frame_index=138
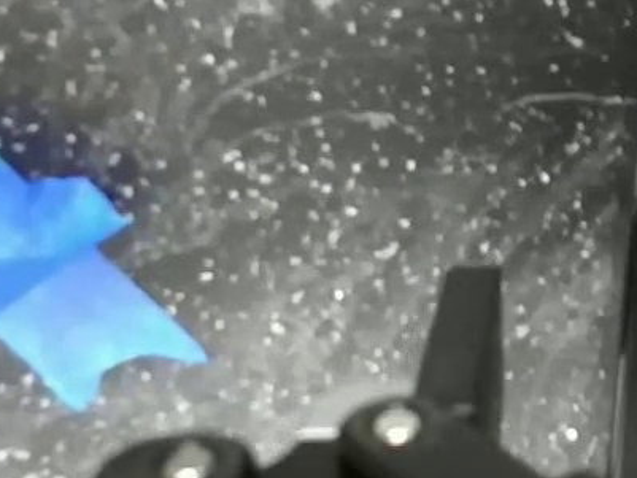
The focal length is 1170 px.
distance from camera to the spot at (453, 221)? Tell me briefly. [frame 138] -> That's 18.8 cm.
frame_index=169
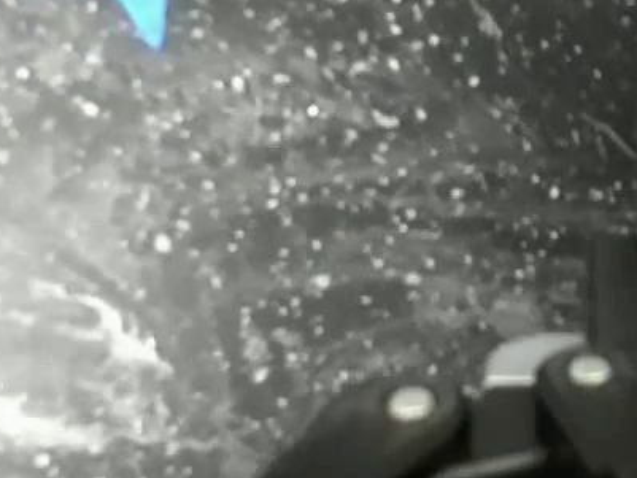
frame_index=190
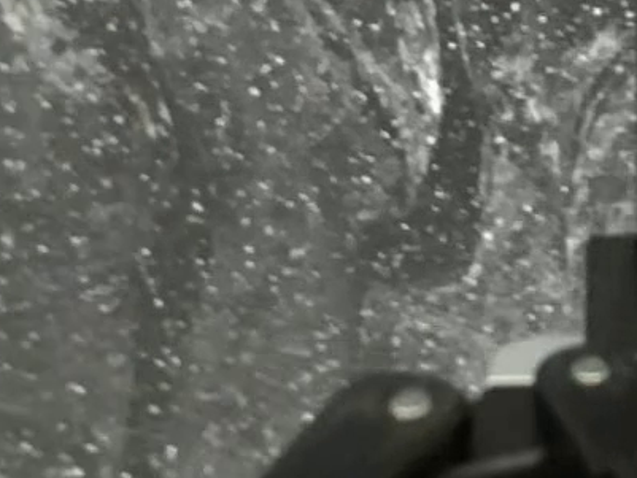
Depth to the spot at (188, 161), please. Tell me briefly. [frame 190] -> The depth is 28.6 cm.
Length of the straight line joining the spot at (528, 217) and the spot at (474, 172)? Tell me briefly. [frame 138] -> Looks like 1.1 cm.
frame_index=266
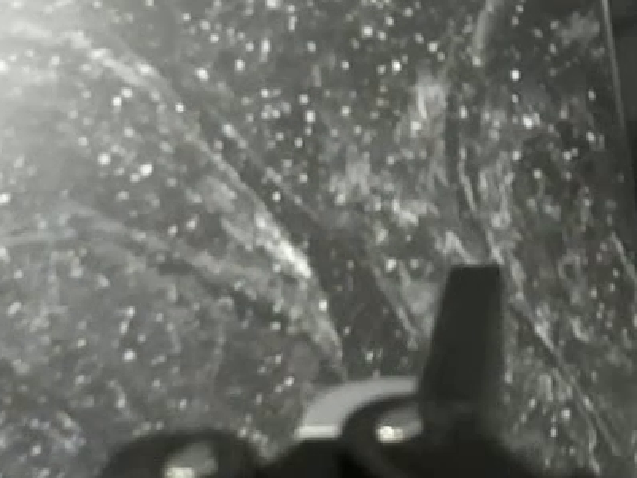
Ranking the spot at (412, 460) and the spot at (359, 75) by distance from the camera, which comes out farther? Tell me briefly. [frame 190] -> It's the spot at (359, 75).
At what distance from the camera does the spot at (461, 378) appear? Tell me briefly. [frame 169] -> It's about 18.9 cm away.
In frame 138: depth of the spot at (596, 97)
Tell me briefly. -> It's 17.7 cm away.
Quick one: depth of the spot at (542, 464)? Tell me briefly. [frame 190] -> It's about 11.6 cm away.
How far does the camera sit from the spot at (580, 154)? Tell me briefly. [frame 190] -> Looks like 27.5 cm.
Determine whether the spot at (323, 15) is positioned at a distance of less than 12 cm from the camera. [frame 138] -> Nope.
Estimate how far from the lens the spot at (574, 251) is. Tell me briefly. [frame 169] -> Looks like 18.2 cm.
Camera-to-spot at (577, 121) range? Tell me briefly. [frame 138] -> 17.9 cm.
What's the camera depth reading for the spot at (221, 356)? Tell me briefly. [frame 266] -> Maybe 24.5 cm.
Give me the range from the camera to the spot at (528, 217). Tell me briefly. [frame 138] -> The spot at (528, 217) sits about 18.5 cm away.
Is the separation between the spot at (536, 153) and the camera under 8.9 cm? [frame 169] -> Nope.
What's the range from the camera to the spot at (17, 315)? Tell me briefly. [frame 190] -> Depth: 29.9 cm.
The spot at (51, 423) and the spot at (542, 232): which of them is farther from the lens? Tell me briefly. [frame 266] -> Looks like the spot at (51, 423).
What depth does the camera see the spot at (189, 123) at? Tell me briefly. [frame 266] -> Close to 23.3 cm.
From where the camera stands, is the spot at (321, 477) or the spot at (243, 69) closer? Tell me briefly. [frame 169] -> The spot at (321, 477) is closer.
